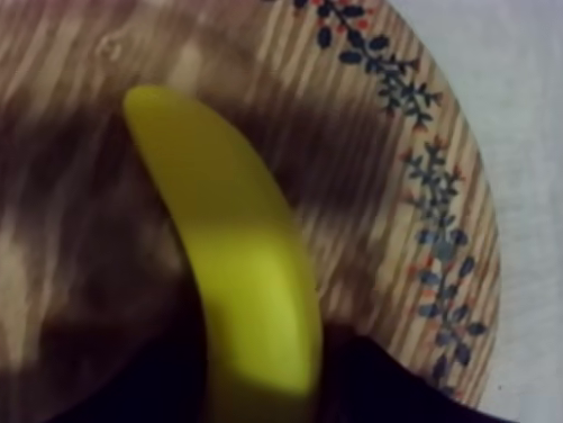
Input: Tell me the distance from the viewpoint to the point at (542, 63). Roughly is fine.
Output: approximately 7 in
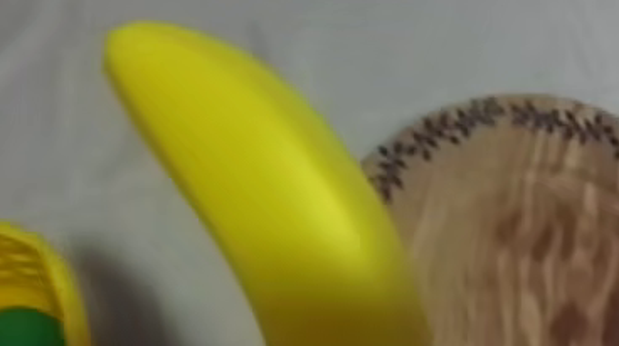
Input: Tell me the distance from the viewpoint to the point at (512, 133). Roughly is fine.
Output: approximately 19 in
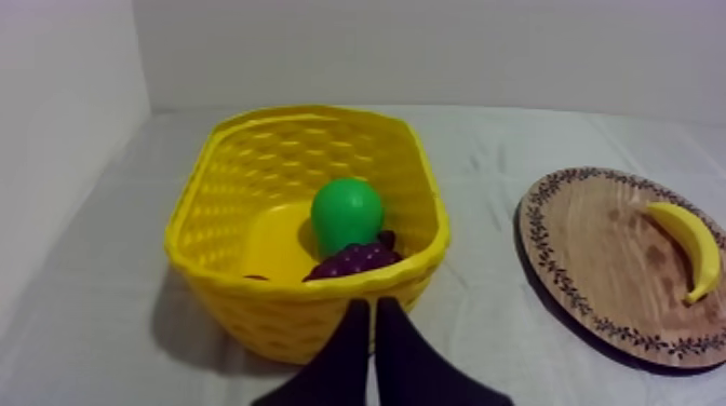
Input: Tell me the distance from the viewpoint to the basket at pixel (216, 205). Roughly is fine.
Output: approximately 14 in
